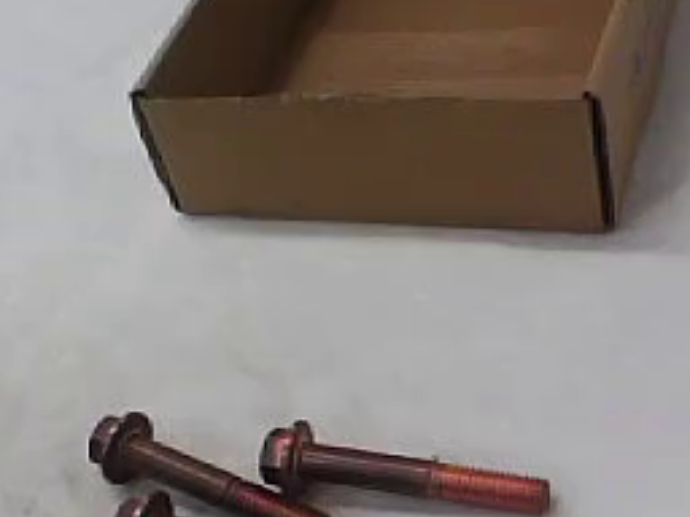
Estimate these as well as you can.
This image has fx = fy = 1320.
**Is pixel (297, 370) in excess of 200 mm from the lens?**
yes

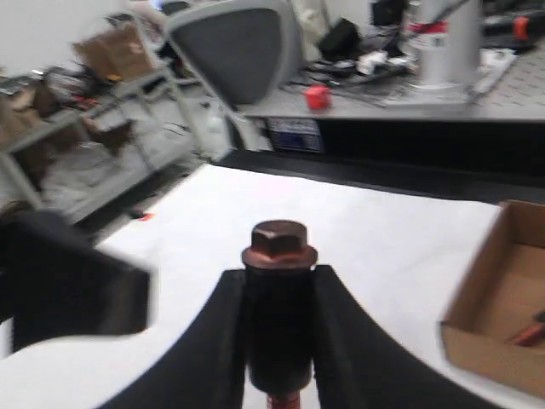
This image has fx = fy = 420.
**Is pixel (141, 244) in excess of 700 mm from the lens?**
no

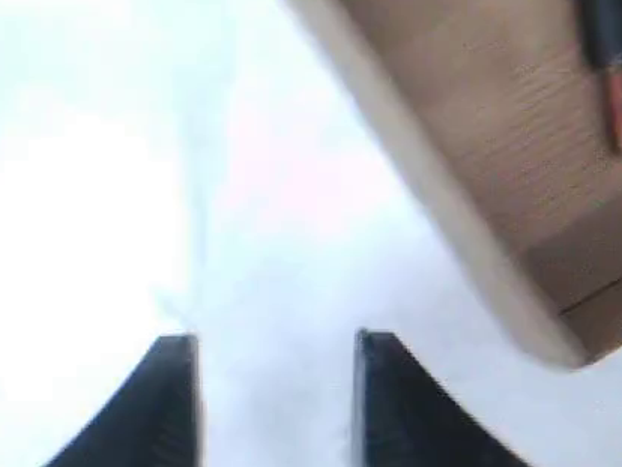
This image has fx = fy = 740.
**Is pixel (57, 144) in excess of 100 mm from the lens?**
yes

